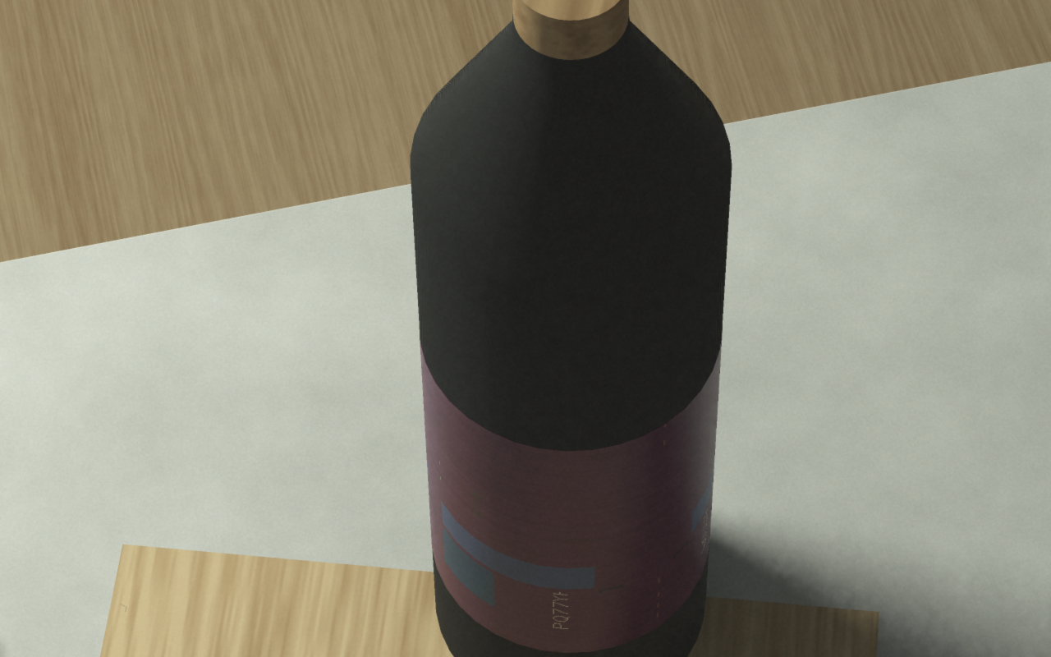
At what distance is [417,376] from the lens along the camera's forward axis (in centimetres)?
124.8

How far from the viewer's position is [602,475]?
105.8 cm

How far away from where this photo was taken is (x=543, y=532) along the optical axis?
3.554 feet

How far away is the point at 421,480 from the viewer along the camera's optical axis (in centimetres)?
122.4

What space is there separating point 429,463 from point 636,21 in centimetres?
124.5

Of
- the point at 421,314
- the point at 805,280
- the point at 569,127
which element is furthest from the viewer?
the point at 805,280

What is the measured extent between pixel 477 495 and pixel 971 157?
296 mm

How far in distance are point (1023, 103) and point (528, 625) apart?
30.6cm

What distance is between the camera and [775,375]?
124.7 centimetres

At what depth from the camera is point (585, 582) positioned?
110.6 centimetres

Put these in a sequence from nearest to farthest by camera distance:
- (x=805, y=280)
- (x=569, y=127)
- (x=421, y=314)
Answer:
(x=569, y=127), (x=421, y=314), (x=805, y=280)

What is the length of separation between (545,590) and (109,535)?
0.579ft

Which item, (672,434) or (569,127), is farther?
(672,434)

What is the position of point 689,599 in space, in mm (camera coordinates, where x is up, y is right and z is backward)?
(-85, 51, -1153)

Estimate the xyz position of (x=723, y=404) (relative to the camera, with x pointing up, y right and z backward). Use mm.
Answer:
(-26, 67, -1240)

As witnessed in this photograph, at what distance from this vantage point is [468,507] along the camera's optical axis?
3.588 ft

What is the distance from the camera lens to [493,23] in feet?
7.647

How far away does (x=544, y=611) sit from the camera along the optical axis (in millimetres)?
1121

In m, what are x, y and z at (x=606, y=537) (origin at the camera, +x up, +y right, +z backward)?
(-0.062, 0.024, -1.086)

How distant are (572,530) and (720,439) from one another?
0.530ft

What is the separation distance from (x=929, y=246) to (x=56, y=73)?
3.705 feet

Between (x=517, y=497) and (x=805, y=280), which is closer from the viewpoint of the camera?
(x=517, y=497)
